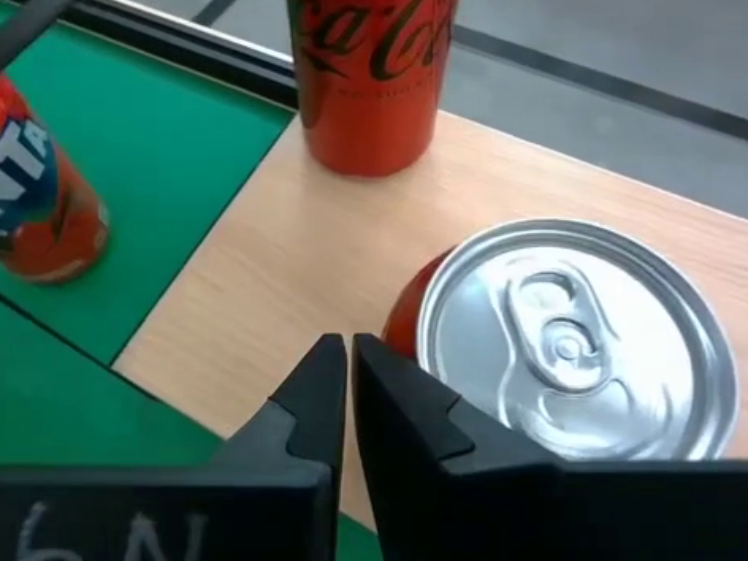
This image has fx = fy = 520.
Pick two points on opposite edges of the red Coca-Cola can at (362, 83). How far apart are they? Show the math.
Actual size: about 6.1 cm
Opposite edges: (297, 83), (442, 83)
Size in the image = 442 - 297 = 145 px
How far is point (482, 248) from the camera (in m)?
0.152
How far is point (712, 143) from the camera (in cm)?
126.9
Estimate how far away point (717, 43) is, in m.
1.416
